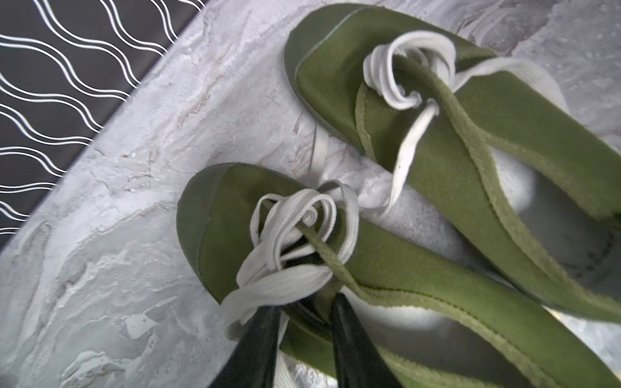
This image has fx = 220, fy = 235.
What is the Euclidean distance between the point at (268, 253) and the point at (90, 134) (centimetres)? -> 33.8 centimetres
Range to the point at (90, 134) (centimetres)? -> 28.5 centimetres
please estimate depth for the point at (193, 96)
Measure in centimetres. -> 24.5 centimetres
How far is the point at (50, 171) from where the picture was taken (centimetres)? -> 28.3 centimetres
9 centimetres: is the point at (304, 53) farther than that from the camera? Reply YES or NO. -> YES
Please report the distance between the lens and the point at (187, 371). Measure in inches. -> 7.2 inches
